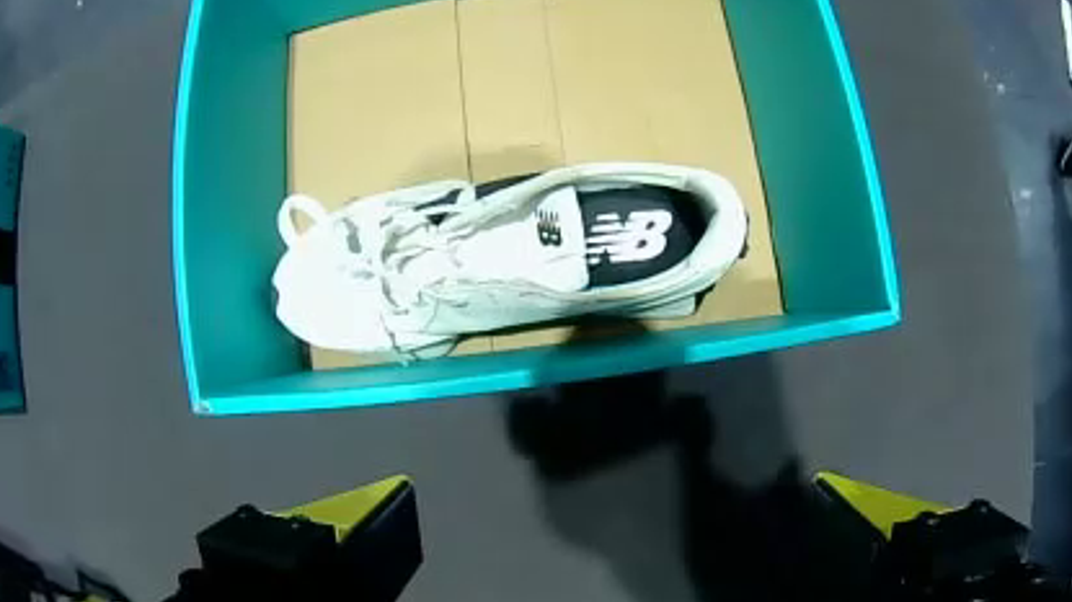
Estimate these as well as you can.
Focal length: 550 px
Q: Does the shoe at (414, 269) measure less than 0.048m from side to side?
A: no
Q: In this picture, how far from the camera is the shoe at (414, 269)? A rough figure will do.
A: roughly 0.28m
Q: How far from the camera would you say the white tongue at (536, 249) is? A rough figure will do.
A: roughly 0.27m
